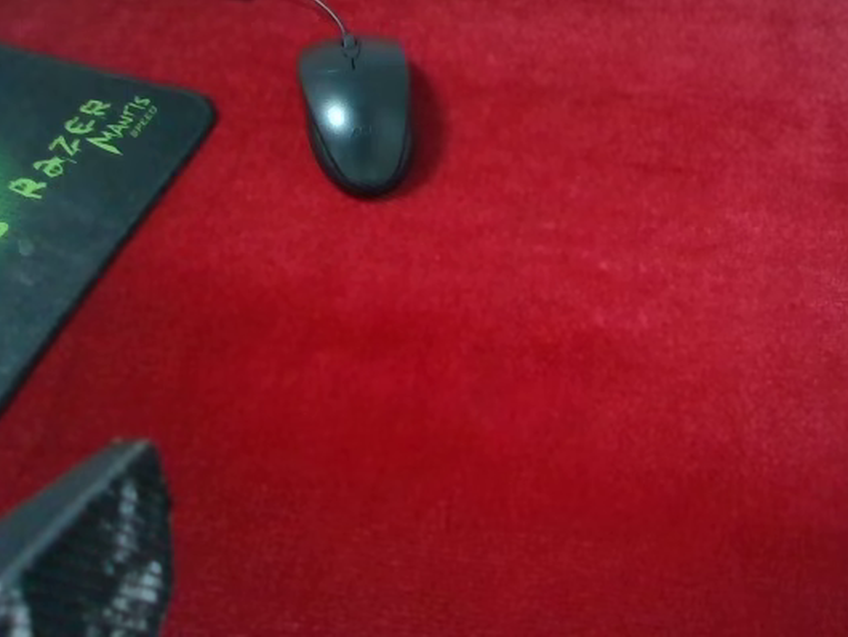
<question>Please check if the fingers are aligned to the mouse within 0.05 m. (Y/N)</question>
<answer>N</answer>
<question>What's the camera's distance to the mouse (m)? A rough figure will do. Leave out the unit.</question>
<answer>0.49</answer>
